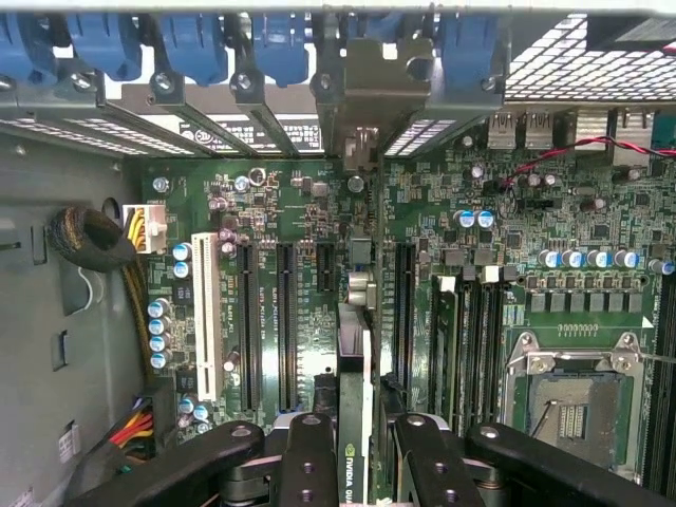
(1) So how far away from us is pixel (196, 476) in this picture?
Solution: 0.084 m
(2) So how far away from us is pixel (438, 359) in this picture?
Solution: 0.222 m
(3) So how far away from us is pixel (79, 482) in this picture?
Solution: 0.164 m
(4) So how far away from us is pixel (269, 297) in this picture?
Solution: 0.219 m
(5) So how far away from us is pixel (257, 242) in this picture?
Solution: 0.216 m
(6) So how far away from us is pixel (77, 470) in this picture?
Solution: 0.167 m
